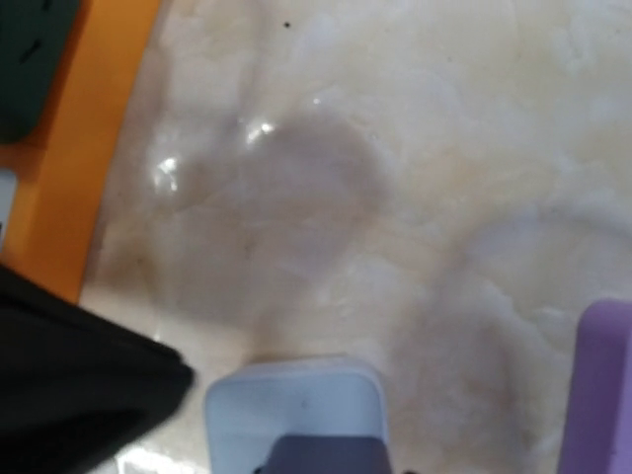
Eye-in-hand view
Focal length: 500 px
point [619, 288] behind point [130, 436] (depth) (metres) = 0.035
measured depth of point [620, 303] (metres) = 0.122
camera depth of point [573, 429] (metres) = 0.125
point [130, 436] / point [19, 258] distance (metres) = 0.057
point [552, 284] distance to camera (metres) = 0.136
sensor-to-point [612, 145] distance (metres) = 0.137
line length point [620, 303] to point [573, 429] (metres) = 0.037
